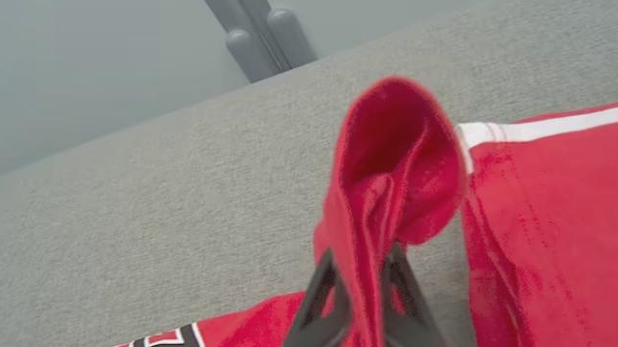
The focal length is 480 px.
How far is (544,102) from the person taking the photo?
0.259m

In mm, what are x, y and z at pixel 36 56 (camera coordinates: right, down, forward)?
(-378, -162, 700)

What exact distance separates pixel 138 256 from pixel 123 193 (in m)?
0.070

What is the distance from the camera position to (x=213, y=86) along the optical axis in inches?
29.76

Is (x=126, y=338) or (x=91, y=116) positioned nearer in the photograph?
(x=126, y=338)

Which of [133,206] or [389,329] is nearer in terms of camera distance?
[389,329]

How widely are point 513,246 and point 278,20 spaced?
1.919 feet

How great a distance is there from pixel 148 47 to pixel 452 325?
2.047 ft

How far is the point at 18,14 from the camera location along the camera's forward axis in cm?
65.2

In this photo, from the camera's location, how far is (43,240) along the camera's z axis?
36.0 centimetres

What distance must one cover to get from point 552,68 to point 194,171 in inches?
9.44

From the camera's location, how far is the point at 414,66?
32.3 cm

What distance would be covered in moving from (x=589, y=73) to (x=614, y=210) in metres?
0.130

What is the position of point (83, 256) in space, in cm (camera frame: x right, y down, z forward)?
(-15.1, 5.6, 32.7)

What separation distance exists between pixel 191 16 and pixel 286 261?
509 millimetres

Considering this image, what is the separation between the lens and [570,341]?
132mm

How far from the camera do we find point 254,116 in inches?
14.28

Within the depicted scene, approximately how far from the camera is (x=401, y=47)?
35.0cm

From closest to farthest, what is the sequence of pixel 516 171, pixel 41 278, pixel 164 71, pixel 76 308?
pixel 516 171 → pixel 76 308 → pixel 41 278 → pixel 164 71

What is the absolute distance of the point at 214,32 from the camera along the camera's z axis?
0.692 meters

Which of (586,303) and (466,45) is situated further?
(466,45)

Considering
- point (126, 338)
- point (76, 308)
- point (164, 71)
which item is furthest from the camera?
point (164, 71)

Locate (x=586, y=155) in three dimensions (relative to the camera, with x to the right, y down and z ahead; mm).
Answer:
(111, -8, 183)
